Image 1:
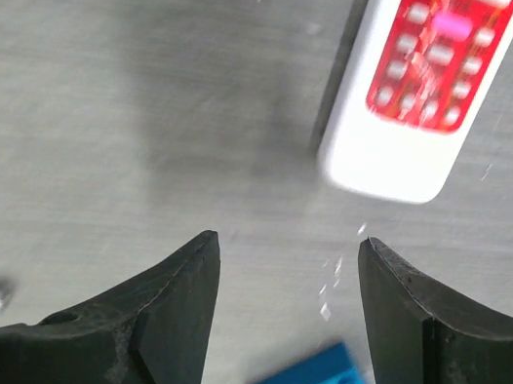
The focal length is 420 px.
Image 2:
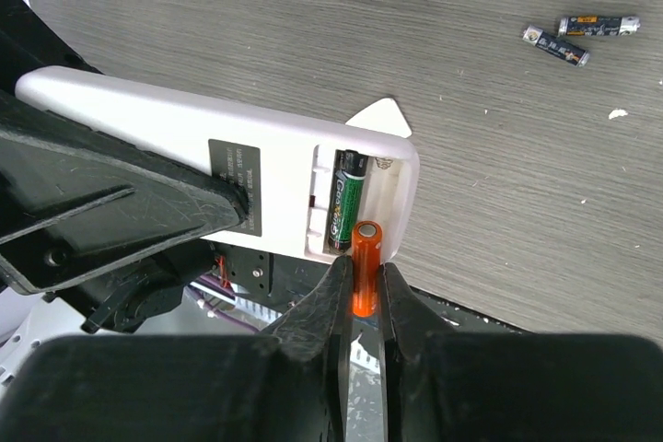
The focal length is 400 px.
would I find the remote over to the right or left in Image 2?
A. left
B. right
A. left
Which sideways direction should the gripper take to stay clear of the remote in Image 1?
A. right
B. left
B. left
